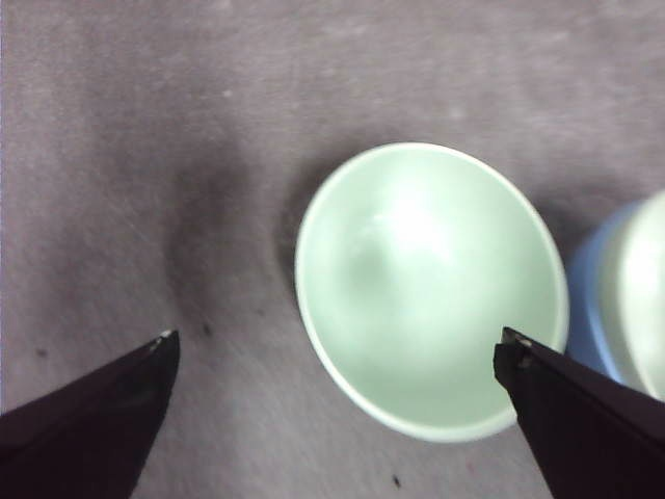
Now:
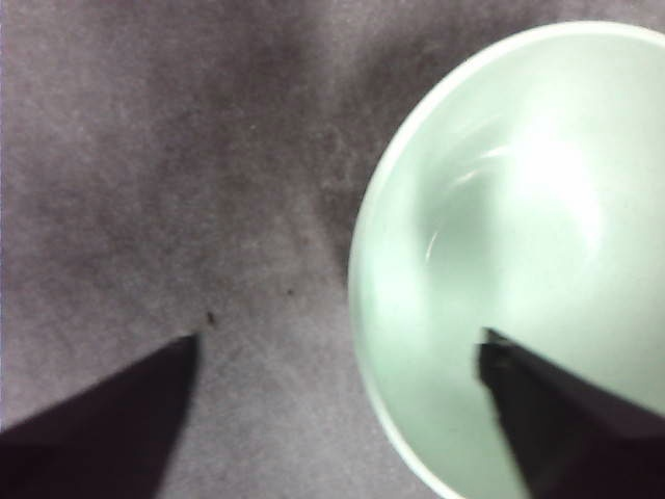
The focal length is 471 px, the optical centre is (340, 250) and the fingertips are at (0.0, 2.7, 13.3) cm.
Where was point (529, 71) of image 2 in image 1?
[390, 168]
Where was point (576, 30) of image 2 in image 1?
[411, 147]
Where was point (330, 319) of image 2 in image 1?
[288, 331]
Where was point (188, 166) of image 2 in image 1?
[195, 230]
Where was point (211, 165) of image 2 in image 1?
[210, 230]
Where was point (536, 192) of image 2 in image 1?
[409, 243]
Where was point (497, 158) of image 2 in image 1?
[381, 222]
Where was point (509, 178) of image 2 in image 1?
[391, 234]
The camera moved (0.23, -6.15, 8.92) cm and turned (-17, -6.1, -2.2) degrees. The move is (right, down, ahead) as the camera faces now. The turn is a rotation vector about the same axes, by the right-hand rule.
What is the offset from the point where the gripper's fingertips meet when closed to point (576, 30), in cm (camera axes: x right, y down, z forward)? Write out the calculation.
Match in image 1: (411, 147)
Lens distortion: small
Corrected for the turn = (411, 147) rotated by (17, 6.1, 2.2) degrees = (483, -15)
Shift in x = 483 − 576 = -93 px
Pixels from centre = 483 − 340 = 143 px
Depth = (focal length × move right − pixels from centre × move ahead) / shift = (471 × 0.23 − 143 × 8.92) / (-93) = (108.33 − 1275.56) / (-93) = -1167.23 / (-93) = 12.6 cm
Right of the camera = (x − centre x) × depth / focal length = (576 − 340) × 12.6 / 471 = 6.3 cm
Down from the camera = (y − centre y) × depth / focal length = (30 − 250) × 12.6 / 471 = -5.9 cm
From the fingertips = (right, down, depth) − fingertips = (6.3, -5.9, 12.6) − (0.0, 2.7, 13.3) = (6.3, -8.6, -0.7) cm
Would closing now pinch that exact spot? no
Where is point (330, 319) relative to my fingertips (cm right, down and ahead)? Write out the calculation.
Match in image 1: (288, 331)
Lens distortion: small
Corrected for the turn = (288, 331) rotated by (17, 6.1, 2.2) degrees = (339, 189)
Shift in y = 189 − 319 = -130 px
Pixels from centre = 189 − 250 = -61 px
Depth = (focal length × move down − pixels from centre × move ahead) / shift = (471 × (-6.15) − (-61) × 8.92) / (-130) = (-2896.65 − (-544.12)) / (-130) = -2352.53 / (-130) = 18.1 cm
Right of the camera = (x − centre x) × depth / focal length = (330 − 340) × 18.1 / 471 = -0.4 cm
Down from the camera = (y − centre y) × depth / focal length = (319 − 250) × 18.1 / 471 = 2.7 cm
From the fingertips = (right, down, depth) − fingertips = (-0.4, 2.7, 18.1) − (0.0, 2.7, 13.3) = (-0.4, 0.0, 4.8) cm
Would closing now pinch that exact spot? no
